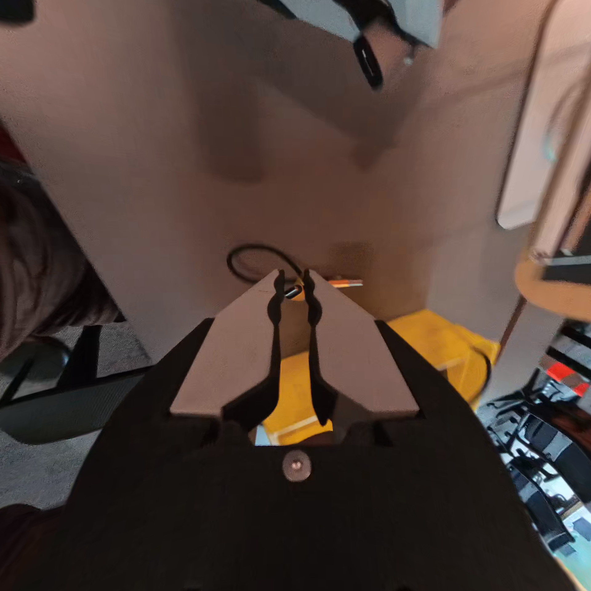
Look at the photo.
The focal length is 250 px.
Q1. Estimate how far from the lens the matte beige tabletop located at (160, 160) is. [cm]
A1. 19.5 cm

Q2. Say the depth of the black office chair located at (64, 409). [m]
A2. 0.353 m

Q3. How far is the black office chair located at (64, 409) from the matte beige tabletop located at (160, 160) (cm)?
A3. 38.3 cm

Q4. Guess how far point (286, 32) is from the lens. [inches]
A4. 7.1 in

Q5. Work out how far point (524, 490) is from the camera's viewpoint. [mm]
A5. 2717 mm

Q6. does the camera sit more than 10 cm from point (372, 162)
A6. Yes

